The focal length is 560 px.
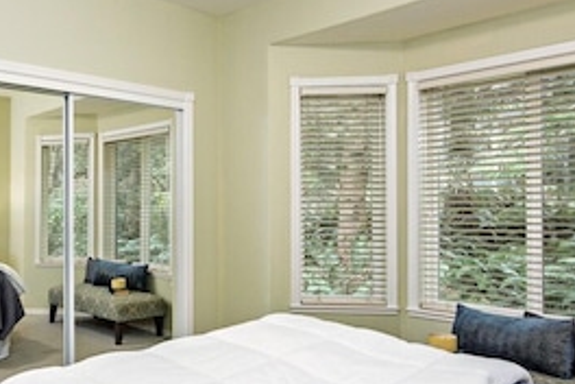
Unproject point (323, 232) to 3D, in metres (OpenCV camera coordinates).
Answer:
(0.19, 0.28, 4.09)

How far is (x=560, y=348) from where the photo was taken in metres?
3.20

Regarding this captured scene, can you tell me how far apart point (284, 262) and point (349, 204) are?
0.61 meters

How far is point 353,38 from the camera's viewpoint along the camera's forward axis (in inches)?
156

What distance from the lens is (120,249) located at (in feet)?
12.3

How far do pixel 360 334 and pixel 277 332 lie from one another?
1.06 feet

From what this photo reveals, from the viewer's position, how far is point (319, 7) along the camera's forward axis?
146 inches

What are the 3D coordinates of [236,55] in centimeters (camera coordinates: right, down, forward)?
(-42, -101, 420)

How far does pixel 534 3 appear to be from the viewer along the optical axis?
3.55m

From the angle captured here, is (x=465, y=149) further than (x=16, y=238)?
Yes

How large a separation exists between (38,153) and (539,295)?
121 inches

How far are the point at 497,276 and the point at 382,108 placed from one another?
50.4 inches

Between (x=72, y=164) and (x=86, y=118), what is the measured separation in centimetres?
32

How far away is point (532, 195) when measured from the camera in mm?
3733

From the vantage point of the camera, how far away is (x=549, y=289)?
145 inches

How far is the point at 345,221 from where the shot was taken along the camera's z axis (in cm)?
413

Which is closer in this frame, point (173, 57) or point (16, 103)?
point (16, 103)

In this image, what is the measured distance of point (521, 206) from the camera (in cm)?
378

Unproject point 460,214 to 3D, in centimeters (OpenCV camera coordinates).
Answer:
(100, 15, 398)

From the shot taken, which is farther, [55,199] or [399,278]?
[399,278]

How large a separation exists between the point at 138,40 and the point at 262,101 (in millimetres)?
972
